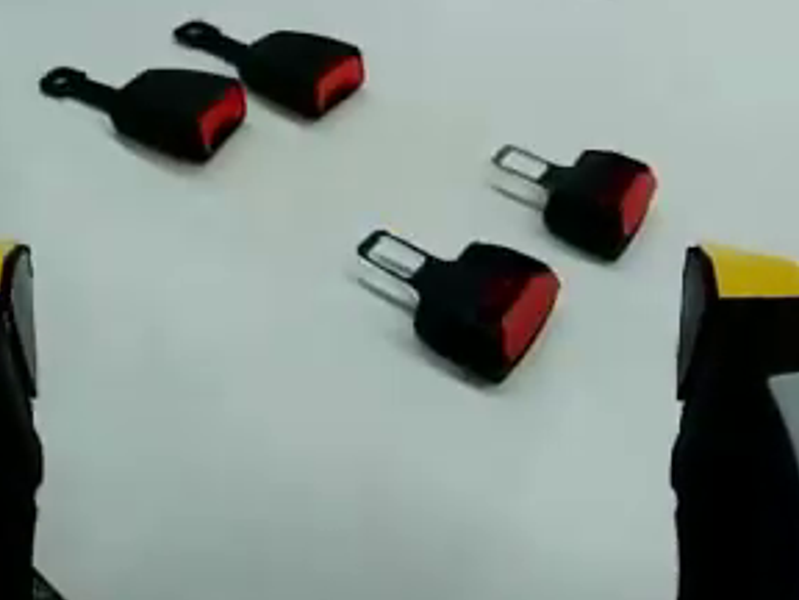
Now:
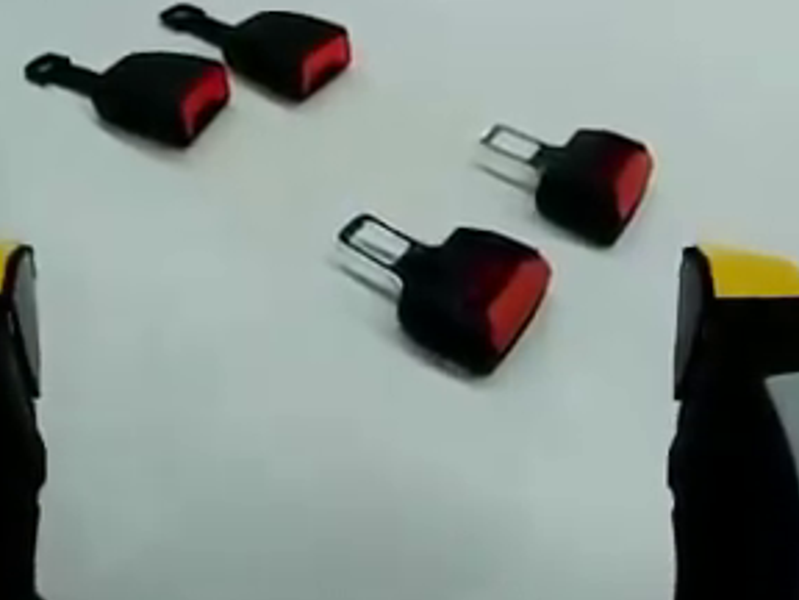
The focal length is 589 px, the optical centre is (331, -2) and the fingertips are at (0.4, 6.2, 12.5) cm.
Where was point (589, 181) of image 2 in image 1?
[595, 200]
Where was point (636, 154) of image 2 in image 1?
[641, 174]
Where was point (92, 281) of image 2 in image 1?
[103, 291]
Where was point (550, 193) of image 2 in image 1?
[558, 210]
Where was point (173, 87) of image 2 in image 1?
[191, 103]
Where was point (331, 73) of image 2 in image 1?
[345, 92]
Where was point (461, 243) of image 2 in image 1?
[475, 257]
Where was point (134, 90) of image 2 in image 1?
[151, 105]
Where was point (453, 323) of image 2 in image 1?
[467, 333]
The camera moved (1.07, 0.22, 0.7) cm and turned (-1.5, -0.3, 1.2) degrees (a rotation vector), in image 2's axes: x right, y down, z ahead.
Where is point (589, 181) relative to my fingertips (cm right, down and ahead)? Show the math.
Same point in image 1: (595, 200)
Lens distortion: too large to triangulate
Depth by eye ≈ 23.6 cm
Right of the camera ≈ 11.5 cm
Down from the camera ≈ 8.2 cm
From the fingertips = (right, down, depth) − fingertips = (11.5, 8.2, 23.6) − (0.4, 6.2, 12.5) = (11.1, 2.0, 11.1) cm
Between the fingers? no
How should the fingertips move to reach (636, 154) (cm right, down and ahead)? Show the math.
Same point in image 1: (641, 174)
Lens distortion: too large to triangulate
Depth by eye ≈ 24.9 cm
Right of the camera ≈ 14.7 cm
Down from the camera ≈ 7.5 cm
From the fingertips = (right, down, depth) − fingertips = (14.7, 7.5, 24.9) − (0.4, 6.2, 12.5) = (14.3, 1.3, 12.4) cm
Between the fingers? no
